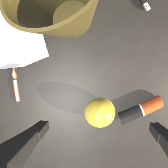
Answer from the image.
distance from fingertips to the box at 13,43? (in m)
Roughly 0.12 meters
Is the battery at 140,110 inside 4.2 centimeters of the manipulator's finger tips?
No
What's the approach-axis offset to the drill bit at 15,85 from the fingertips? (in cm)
Roughly 8 centimeters
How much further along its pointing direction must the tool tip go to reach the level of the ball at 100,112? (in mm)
Roughly 54 millimeters
